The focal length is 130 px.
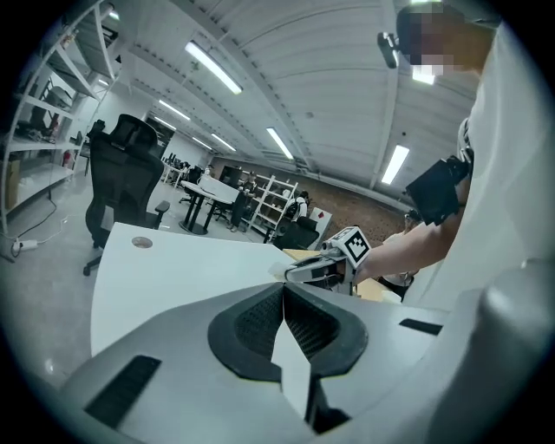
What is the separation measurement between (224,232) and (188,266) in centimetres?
273.5

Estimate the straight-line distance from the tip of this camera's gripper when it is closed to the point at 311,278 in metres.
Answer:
0.165

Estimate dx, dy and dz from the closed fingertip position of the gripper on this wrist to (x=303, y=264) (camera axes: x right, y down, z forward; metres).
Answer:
(0.048, 0.051, 0.185)

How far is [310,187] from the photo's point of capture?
170.73 inches

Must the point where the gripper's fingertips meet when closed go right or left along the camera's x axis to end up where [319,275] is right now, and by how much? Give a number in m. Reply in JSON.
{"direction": "right", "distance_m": 0.073}

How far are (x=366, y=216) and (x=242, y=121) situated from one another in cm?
458.9

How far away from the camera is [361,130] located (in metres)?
1.848

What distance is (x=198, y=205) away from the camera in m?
2.002

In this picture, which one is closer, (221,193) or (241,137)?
(221,193)

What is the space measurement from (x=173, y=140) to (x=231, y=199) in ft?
16.299

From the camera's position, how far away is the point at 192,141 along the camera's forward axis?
4618 mm

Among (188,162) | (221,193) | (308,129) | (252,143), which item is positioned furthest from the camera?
(188,162)

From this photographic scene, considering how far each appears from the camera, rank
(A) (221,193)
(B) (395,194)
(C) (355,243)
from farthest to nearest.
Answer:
(B) (395,194)
(A) (221,193)
(C) (355,243)

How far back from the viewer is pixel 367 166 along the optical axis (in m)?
2.734

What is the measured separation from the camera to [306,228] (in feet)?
6.387

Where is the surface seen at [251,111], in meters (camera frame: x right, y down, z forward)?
(-0.717, -2.692, 2.668)

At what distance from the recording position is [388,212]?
3.153 metres

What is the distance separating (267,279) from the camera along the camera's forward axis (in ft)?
1.401

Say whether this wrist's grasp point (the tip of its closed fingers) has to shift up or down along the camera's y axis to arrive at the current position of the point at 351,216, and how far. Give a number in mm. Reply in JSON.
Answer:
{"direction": "up", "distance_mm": 149}

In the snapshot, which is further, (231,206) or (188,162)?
(188,162)

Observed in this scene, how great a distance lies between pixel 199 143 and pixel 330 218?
6.061m

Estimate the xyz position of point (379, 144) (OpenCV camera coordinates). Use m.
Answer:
(1.851, -1.404, 1.891)

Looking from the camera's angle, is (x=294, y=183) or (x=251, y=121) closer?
(x=251, y=121)

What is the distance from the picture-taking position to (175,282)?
8.64 inches

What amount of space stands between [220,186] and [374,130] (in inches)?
111.72

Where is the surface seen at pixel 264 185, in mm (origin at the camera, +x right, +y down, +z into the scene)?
(-581, -1267, 4689)

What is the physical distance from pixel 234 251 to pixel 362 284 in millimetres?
1020
